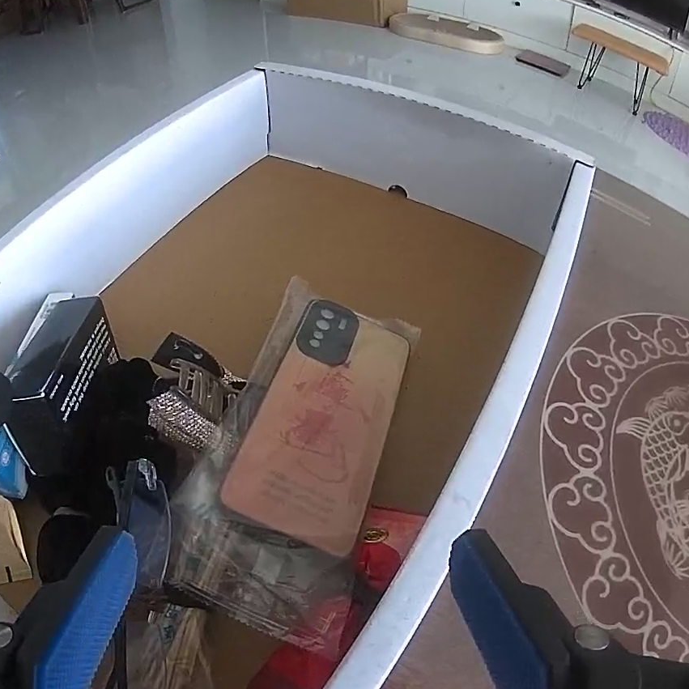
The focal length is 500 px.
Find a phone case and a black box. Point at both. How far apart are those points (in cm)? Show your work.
Phone case: pixel (300, 477), depth ≈ 24.8 cm
Black box: pixel (66, 346), depth ≈ 23.6 cm
Gap in the image plane ≈ 13.6 cm
Depth gap = 24.8 - 23.6 = 1.2 cm
Total distance = sqrt(gap in the image plane^2 + depth gap^2) = sqrt(13.6^2 + 1.2^2) = 13.7 cm
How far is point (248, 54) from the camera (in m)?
2.054
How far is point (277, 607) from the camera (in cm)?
23.8
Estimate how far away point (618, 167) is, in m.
1.387
